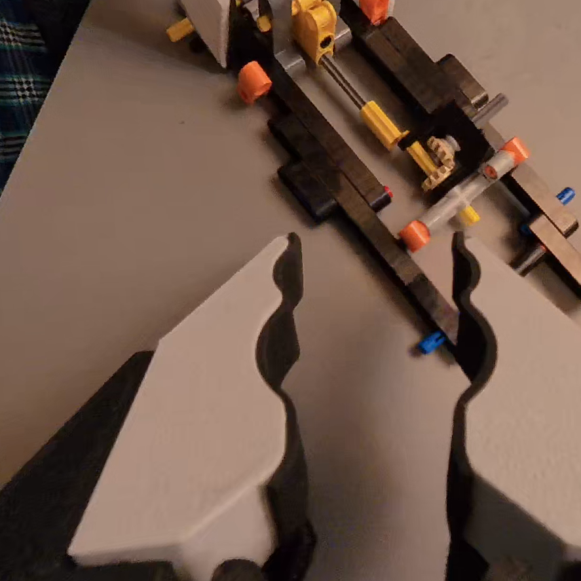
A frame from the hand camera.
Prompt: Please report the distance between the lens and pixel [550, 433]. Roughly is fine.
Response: 0.07m.

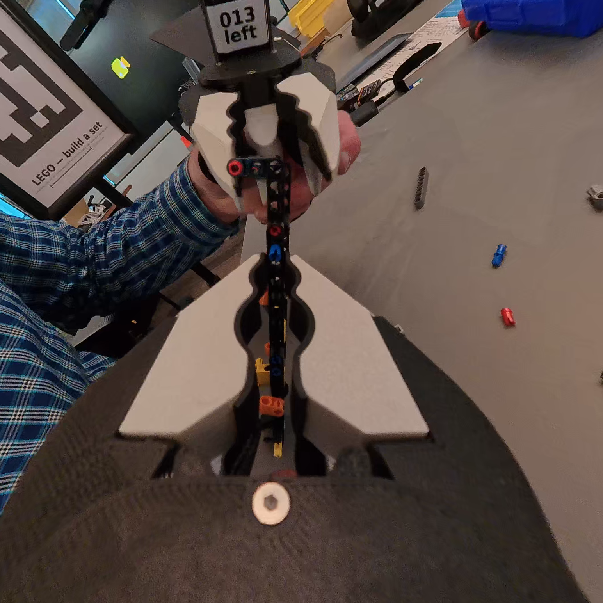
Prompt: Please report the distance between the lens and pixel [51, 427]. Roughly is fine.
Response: 0.22m.

